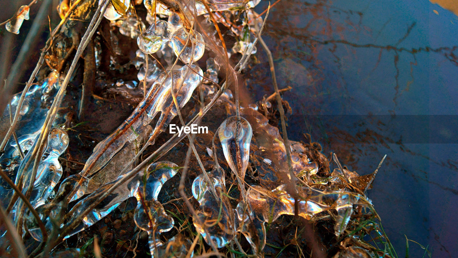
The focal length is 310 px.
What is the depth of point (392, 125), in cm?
30.7
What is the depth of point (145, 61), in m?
0.336
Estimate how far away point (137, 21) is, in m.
0.338
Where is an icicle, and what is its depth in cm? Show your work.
Location: (235, 142)
Opposite edges: (234, 116), (240, 185)
Apparent span = sqrt((240 - 234)^2 + (185 - 116)^2) = 69 px
Actual span: about 5.7 cm
Depth = focal length * actual span / apparent span = 310 * 5.7 / 69 = 25.6 cm
